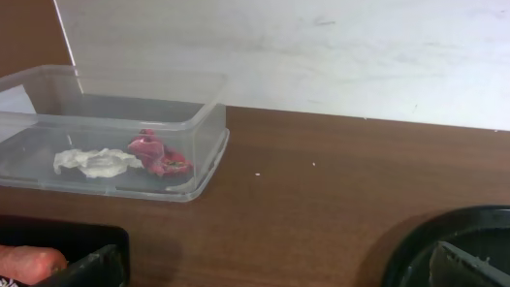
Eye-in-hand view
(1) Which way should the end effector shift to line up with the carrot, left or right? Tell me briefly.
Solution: It's left for the carrot.
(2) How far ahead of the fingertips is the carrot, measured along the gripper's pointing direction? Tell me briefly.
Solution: Around 0.119 m to go.
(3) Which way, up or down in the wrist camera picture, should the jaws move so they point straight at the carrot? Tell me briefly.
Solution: Down, in its own frame.
